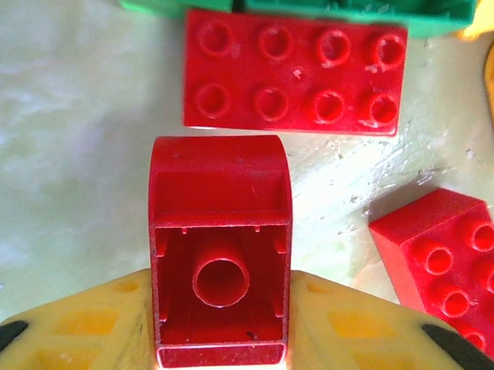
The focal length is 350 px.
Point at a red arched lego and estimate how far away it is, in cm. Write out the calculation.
Location: (219, 202)
Edges: (150, 252), (291, 251)
Apparent size = √((291 - 150)² + (252 - 251)²) = 141 px
Physical size ≈ 3.1 cm
Distance from the camera = focal length · physical size / apparent size = 350 · 3.1 / 141 = 7.7 cm
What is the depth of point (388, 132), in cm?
10.0
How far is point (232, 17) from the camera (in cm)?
9.2
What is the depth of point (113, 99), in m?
0.11
